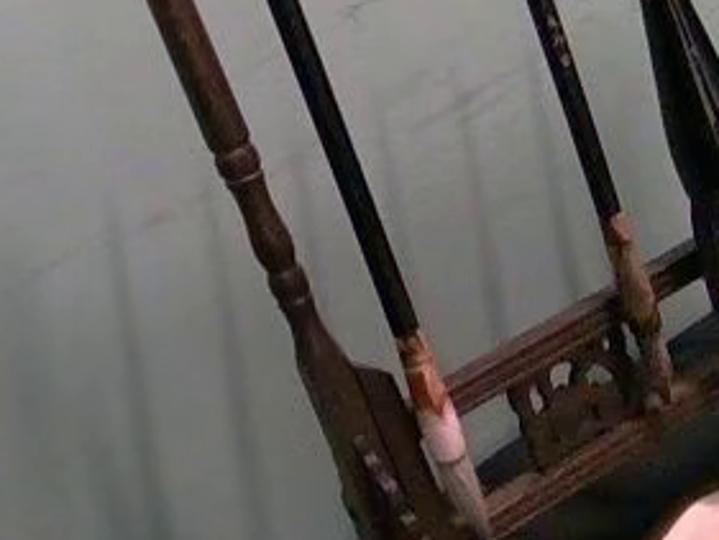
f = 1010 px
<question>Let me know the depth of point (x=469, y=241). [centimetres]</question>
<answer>37.2 centimetres</answer>
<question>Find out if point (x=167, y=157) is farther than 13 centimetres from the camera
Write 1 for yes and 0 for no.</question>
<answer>1</answer>
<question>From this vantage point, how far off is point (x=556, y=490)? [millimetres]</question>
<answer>265 millimetres</answer>
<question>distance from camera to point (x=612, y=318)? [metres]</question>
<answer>0.278 metres</answer>
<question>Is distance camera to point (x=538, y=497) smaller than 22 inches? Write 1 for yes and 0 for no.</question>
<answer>1</answer>
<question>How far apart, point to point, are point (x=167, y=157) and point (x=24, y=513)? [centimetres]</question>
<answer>12.4 centimetres</answer>
